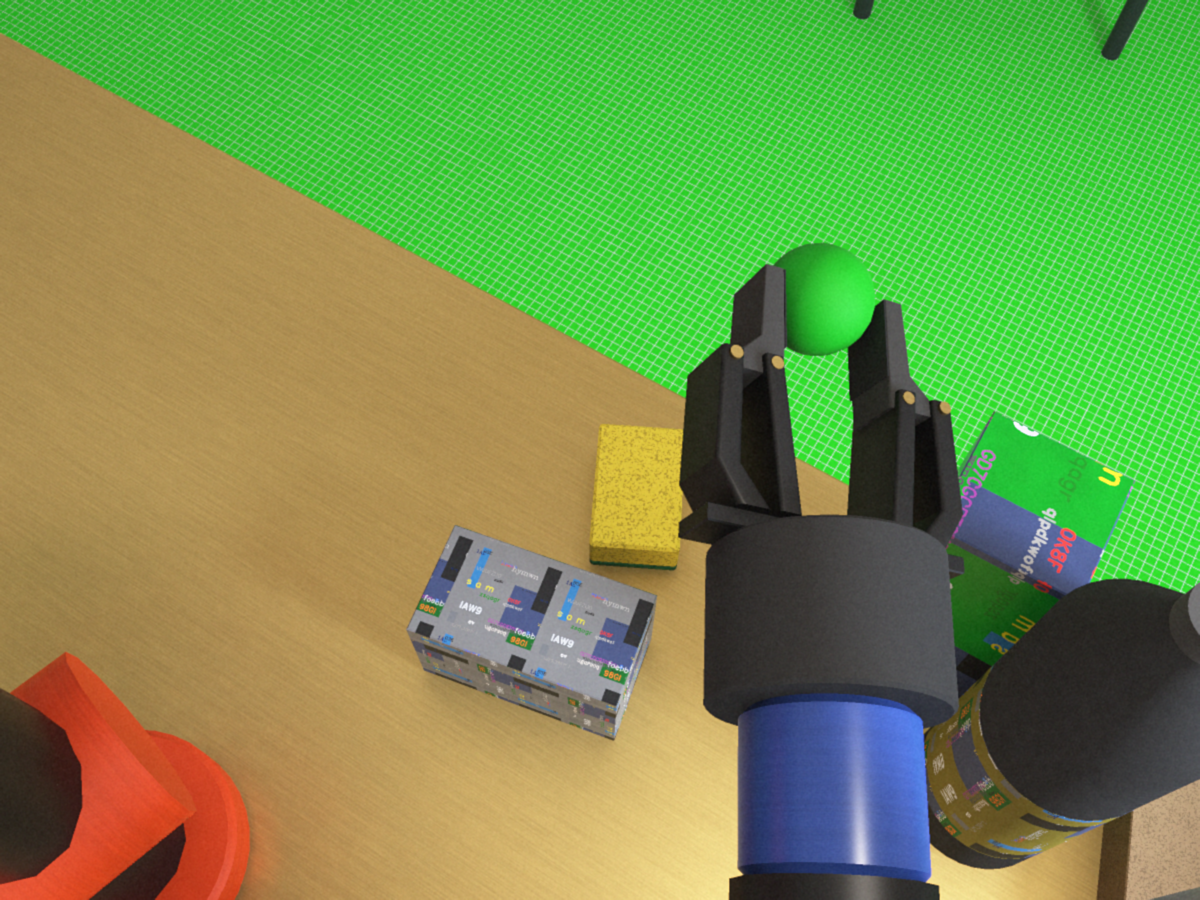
Which lies at a shorter distance from the camera: the ball at (825, 298) or the sponge at (636, 497)? Answer in a sentence.
The ball is closer to the camera.
The box at (1023, 537) from the sponge at (636, 497), distance? Tell me briefly.
About 25.5 centimeters, straight-line.
Range to the box at (1023, 537)? Answer in a sentence.
The box at (1023, 537) sits about 56.5 centimeters away.
Need depth of the point at (598, 305) from the camera. Answer in a sentence.
The depth is 159.6 centimeters.
am i right that the point at (114, 734) is further from camera than the point at (669, 628)
Yes or no?
No.
between the point at (824, 725) and the point at (93, 826) which is further from camera
Answer in a sentence.
I'd go with the point at (93, 826).
Pick the farther one: the point at (990, 369) or the point at (1056, 613). Tell me briefly.
Farther: the point at (990, 369)
